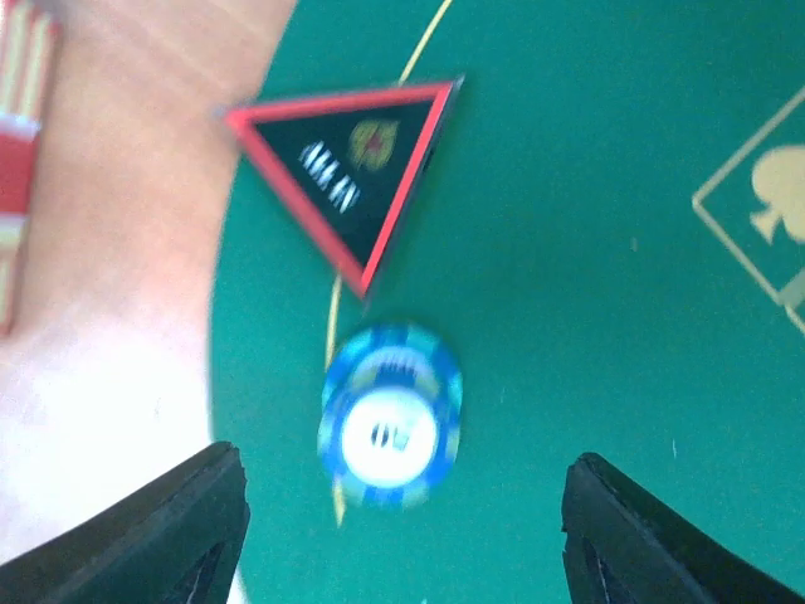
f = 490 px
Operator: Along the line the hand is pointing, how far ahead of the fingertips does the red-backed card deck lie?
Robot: about 71 millimetres
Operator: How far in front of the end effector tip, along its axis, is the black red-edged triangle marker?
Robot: about 64 millimetres
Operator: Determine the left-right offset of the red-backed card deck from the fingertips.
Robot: left by 99 millimetres
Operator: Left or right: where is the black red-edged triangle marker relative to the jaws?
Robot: left
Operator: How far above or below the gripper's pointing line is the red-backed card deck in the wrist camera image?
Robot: up by 81 millimetres
